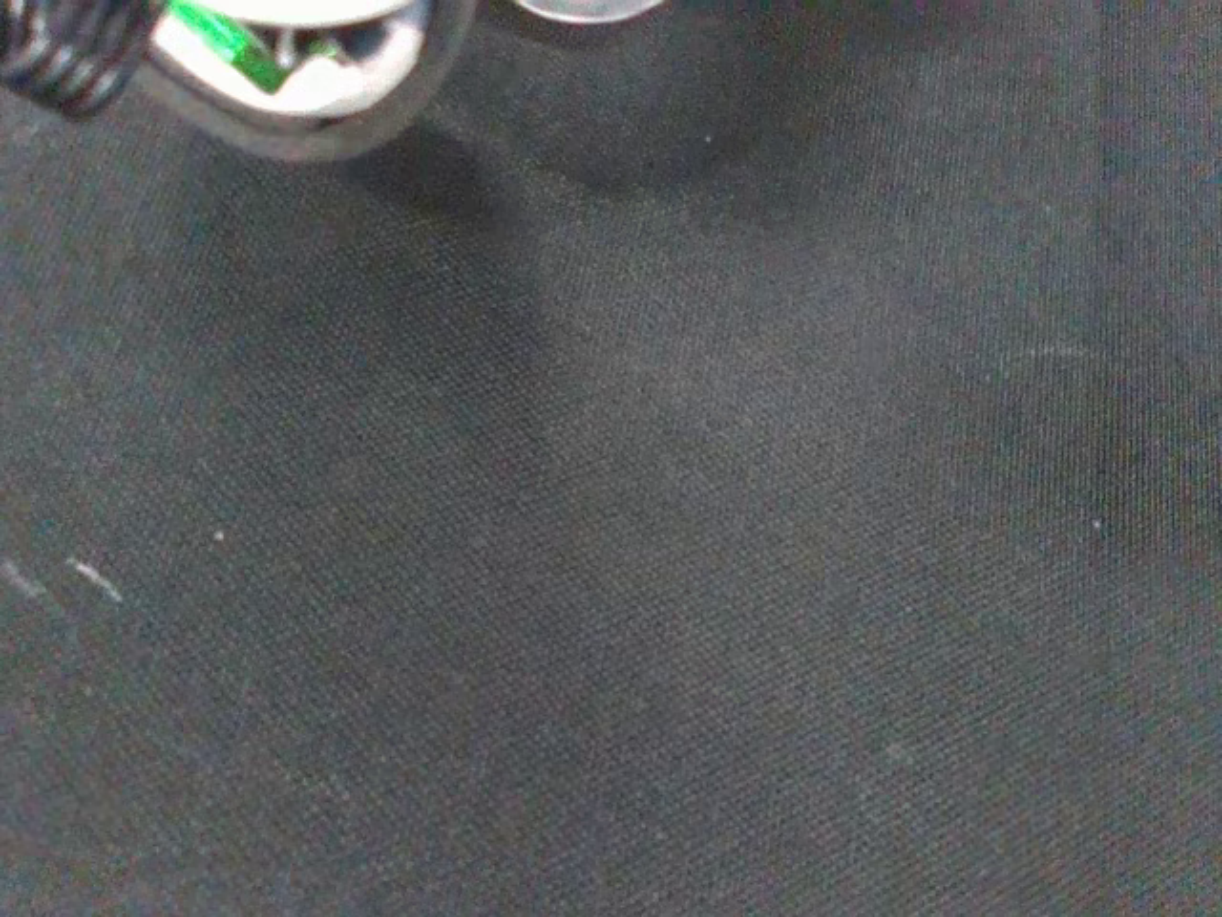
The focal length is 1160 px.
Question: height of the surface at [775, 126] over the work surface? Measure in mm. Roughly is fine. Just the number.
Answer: 0

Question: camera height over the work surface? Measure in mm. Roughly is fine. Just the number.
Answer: 108

